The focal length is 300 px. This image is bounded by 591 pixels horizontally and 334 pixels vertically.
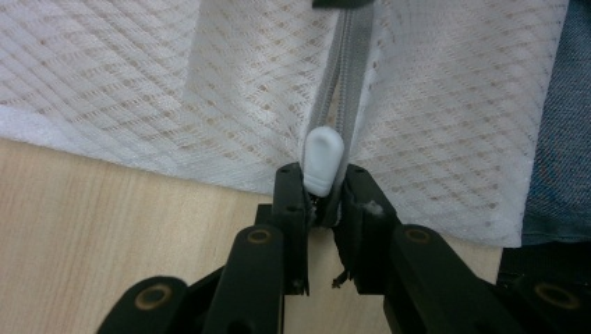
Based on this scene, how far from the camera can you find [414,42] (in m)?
0.110

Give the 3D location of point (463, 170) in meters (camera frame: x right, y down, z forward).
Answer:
(0.060, 0.001, 0.108)

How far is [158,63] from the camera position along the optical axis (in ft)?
0.357

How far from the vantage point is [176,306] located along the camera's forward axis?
1.70 inches

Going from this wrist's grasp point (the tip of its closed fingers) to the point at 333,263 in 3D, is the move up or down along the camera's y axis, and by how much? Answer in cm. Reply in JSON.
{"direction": "down", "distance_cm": 2.8}

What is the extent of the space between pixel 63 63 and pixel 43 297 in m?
0.085

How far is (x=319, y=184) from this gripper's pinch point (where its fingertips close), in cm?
3.7

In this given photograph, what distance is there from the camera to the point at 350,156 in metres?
0.107

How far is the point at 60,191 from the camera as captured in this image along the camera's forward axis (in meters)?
0.111

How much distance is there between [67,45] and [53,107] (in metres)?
0.023

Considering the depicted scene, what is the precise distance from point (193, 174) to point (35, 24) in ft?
0.261

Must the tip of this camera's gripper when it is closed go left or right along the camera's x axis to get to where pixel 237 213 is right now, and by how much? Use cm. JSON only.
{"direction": "left", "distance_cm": 3.1}

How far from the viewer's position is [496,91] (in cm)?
10.9

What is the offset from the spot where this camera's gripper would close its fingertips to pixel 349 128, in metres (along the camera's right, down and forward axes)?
(0.007, -0.019, -0.021)

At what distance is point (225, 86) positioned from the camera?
0.359 feet

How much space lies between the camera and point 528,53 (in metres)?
0.110

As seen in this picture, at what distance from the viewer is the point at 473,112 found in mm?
109

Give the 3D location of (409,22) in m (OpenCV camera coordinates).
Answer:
(0.041, -0.053, 0.110)

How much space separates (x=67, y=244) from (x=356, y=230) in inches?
4.21

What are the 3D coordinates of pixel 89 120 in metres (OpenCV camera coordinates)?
(-0.074, -0.017, 0.108)

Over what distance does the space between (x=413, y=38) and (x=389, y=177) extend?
5.2 centimetres
